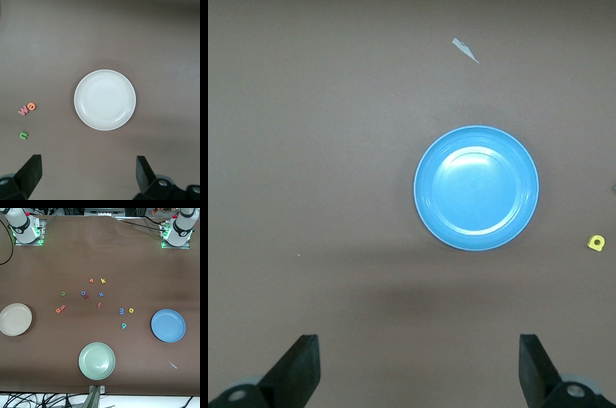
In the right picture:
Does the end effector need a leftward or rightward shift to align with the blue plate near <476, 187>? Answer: The blue plate near <476, 187>? right.
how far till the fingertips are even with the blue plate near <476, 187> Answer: The blue plate near <476, 187> is 395 millimeters ahead.
